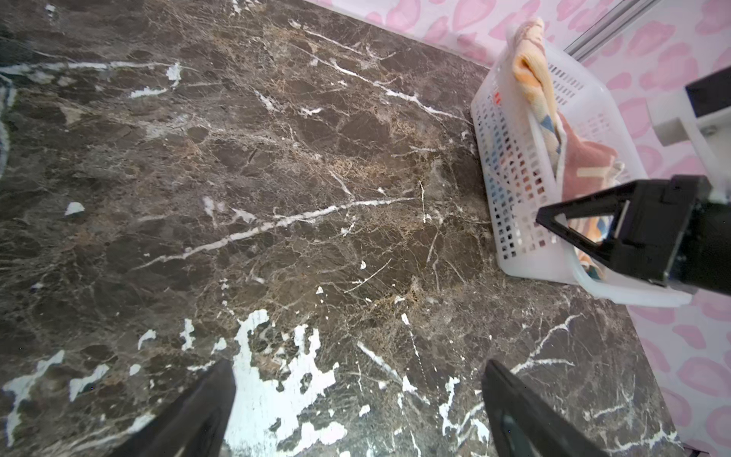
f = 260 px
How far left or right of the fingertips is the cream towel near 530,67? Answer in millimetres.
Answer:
200 millimetres right
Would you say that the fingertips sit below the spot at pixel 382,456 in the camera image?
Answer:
no
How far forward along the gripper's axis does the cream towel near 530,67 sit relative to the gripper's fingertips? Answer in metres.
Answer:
around 0.267 metres
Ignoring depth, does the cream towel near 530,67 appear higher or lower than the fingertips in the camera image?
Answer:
higher
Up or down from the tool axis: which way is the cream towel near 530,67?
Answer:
up
